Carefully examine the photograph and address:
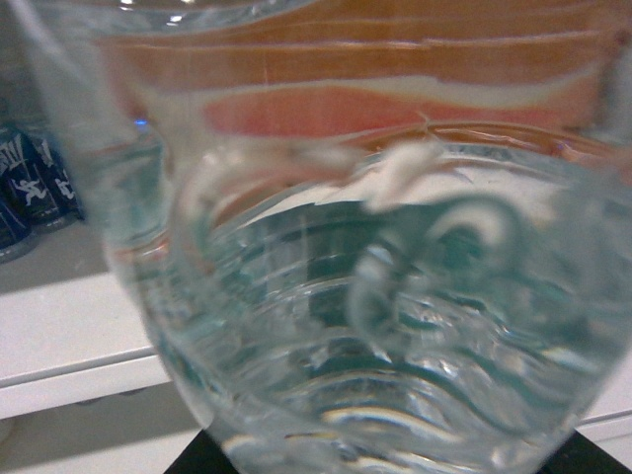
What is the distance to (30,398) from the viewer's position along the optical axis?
1.083ft

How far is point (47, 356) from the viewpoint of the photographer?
13.64 inches

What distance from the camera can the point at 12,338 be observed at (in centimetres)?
37.6

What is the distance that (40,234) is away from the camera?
536 mm

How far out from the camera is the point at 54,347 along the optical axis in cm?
35.5

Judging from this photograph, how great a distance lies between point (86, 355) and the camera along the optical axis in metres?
0.340

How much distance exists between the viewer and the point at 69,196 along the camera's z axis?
0.519 meters

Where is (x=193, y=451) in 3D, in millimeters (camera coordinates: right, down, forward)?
(-26, 41, 79)

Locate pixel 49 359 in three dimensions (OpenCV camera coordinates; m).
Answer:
(-0.240, 0.100, 0.342)

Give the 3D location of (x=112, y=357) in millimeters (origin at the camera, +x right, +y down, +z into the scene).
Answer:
(-180, 95, 333)

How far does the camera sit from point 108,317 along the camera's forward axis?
0.379m

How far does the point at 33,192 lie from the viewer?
0.511 m
